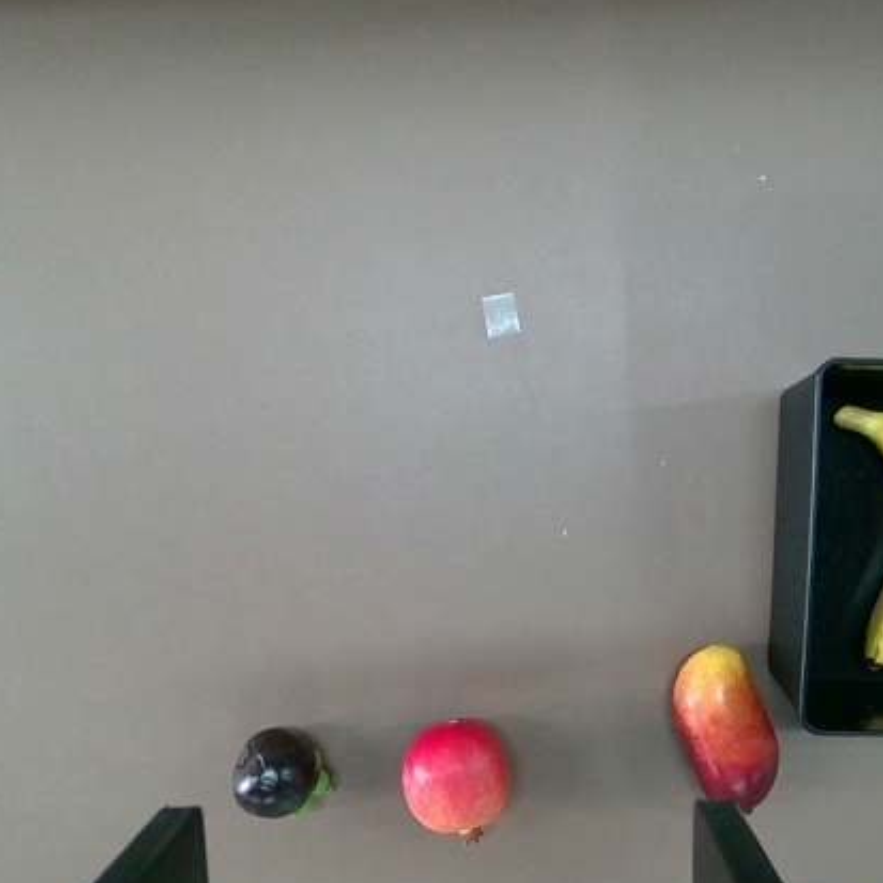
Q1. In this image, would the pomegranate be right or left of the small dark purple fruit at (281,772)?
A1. right

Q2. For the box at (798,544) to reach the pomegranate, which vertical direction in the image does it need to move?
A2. down

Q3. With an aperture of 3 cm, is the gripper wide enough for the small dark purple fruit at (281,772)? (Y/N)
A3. N

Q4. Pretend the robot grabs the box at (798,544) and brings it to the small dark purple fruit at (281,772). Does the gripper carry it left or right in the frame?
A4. left

